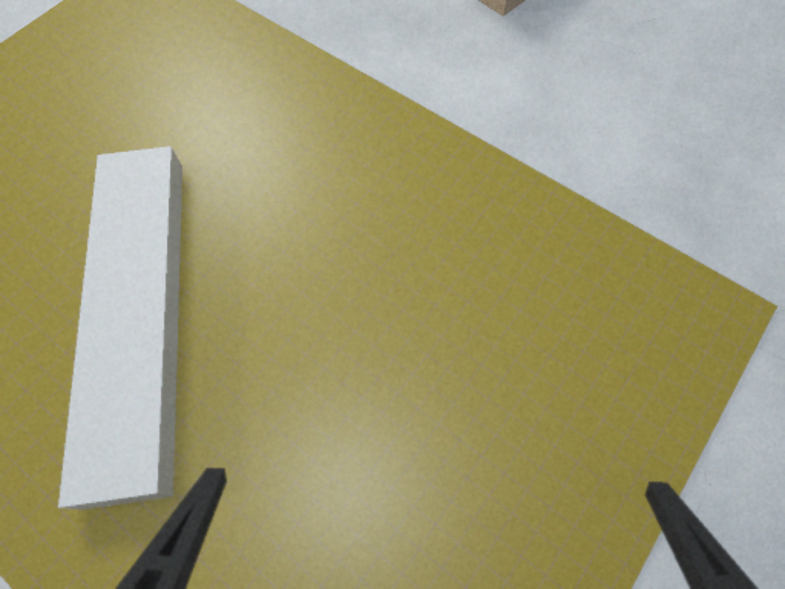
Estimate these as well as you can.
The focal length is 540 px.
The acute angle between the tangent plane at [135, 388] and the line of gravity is 90 deg.
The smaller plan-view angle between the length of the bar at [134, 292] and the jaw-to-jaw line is 80 deg.
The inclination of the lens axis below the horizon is 65 deg.
